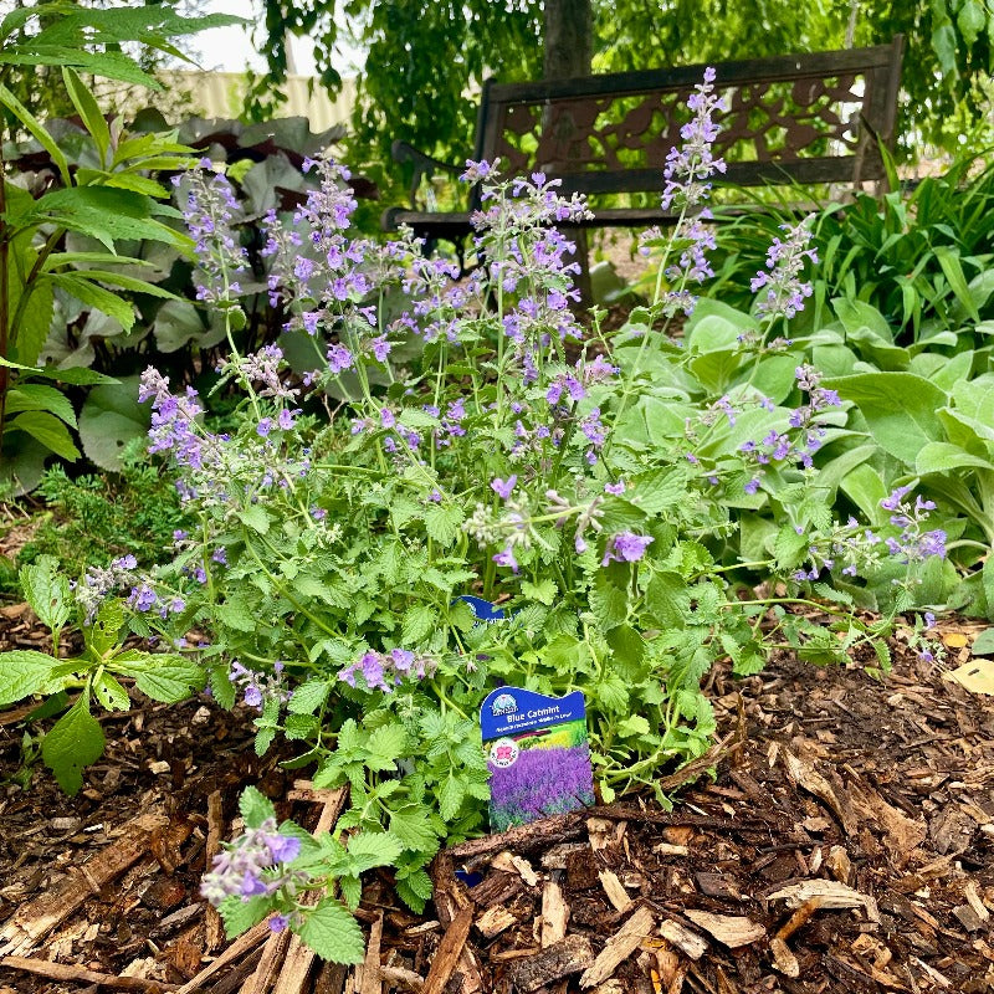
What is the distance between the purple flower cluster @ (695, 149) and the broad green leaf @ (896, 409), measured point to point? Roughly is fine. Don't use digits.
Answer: fifty-seven centimetres
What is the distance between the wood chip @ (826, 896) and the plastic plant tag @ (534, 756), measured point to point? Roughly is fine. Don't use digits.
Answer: twenty-five centimetres
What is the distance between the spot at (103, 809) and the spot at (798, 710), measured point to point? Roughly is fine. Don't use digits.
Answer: sixty-five centimetres
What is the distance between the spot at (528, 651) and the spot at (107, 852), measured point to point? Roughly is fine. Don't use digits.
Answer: forty centimetres
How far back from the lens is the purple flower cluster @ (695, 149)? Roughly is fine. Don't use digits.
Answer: one hundred thirty-one centimetres
